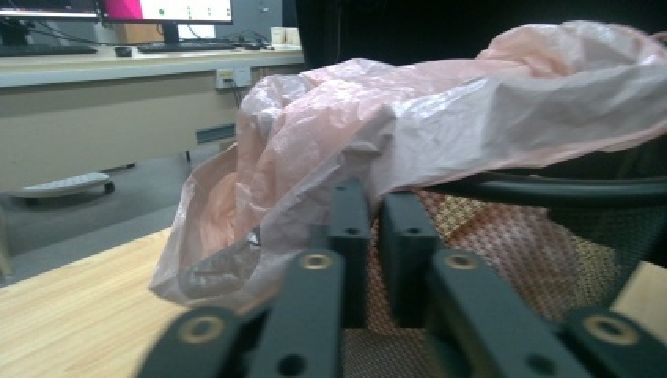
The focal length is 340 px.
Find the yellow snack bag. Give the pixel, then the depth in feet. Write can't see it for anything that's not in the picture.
can't see it
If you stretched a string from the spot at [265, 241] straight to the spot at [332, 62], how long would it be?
5.0 ft.
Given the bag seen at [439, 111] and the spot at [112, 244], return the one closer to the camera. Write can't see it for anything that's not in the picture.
The bag seen at [439, 111].
